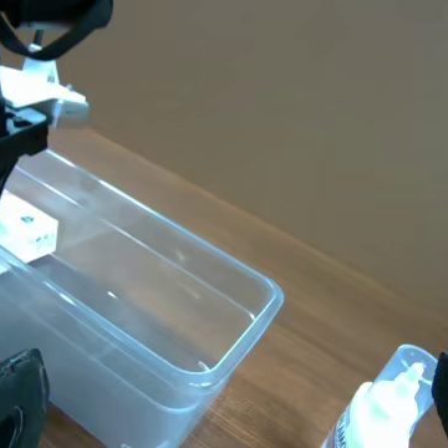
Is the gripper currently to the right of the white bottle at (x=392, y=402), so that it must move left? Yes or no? no
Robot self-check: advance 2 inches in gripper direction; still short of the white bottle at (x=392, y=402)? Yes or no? yes
